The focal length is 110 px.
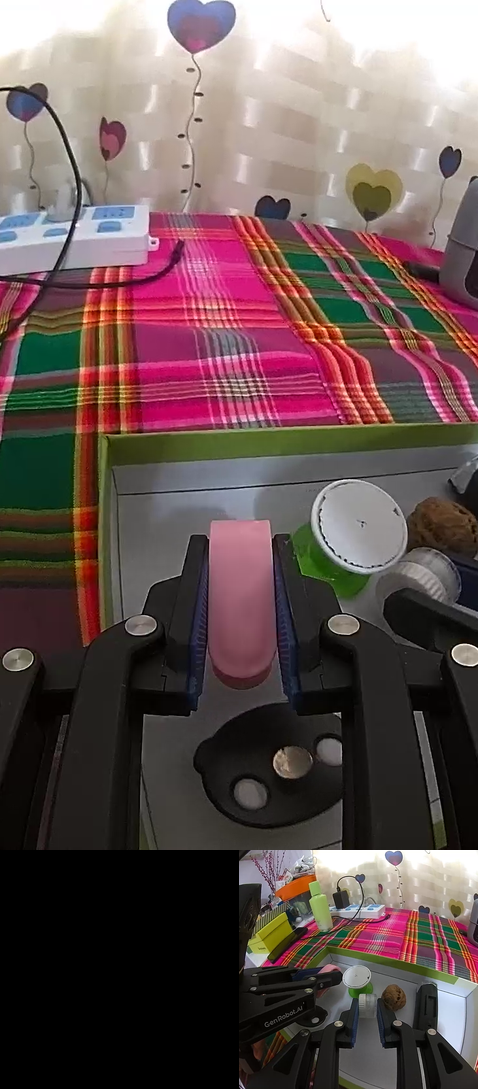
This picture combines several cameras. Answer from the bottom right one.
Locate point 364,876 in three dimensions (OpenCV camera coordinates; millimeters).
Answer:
(15, -395, 356)

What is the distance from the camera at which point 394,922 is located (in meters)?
0.280

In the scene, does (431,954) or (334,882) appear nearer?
(431,954)

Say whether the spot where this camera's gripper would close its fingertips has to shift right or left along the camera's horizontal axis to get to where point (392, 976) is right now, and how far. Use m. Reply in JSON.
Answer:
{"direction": "right", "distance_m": 0.038}

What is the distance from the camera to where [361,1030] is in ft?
0.383

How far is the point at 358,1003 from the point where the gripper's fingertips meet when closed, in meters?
0.023

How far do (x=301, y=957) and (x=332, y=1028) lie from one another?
218mm

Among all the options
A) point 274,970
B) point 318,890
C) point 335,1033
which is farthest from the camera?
point 318,890

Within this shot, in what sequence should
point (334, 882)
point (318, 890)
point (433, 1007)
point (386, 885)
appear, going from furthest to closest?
point (334, 882)
point (386, 885)
point (318, 890)
point (433, 1007)

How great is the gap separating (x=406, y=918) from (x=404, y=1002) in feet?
0.907

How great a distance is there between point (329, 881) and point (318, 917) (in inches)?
12.16

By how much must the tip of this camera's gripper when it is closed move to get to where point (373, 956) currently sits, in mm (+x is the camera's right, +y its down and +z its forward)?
(10, -58, 20)

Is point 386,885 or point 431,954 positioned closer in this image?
point 431,954

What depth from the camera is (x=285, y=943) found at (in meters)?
0.301

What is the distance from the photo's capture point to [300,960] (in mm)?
236

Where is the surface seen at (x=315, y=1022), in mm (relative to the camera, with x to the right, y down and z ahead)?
(-50, 60, 113)

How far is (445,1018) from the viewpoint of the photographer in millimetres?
99

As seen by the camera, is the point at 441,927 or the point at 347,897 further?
the point at 347,897

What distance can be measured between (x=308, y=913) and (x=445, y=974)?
1.888ft

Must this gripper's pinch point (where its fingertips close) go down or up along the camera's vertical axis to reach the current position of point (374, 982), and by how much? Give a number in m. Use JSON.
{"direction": "up", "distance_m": 0.022}

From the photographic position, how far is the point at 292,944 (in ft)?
0.975

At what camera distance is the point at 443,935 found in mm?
212

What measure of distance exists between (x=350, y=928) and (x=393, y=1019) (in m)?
0.264

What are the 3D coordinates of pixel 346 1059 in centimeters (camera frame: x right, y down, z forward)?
(-1.5, 9.9, 9.5)

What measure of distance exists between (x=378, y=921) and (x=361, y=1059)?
1.003 ft

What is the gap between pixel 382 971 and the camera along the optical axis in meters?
0.158

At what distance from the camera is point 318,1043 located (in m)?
0.061
